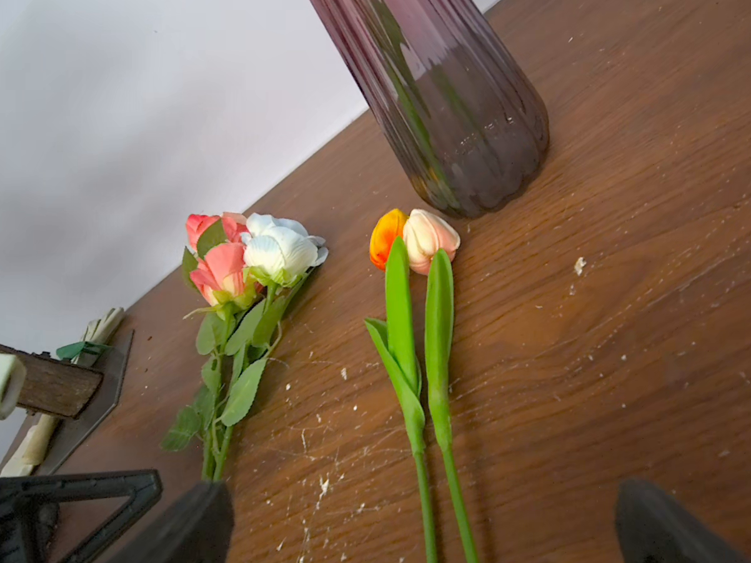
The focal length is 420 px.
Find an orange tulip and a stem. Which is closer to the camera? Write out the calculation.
Orange tulip: pixel (392, 222), depth ≈ 31.3 cm
Stem: pixel (450, 463), depth ≈ 19.4 cm
Comparison: 19.4 < 31.3
Answer: stem
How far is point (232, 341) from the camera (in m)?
0.384
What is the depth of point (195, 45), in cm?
50.1
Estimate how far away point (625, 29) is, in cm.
31.5
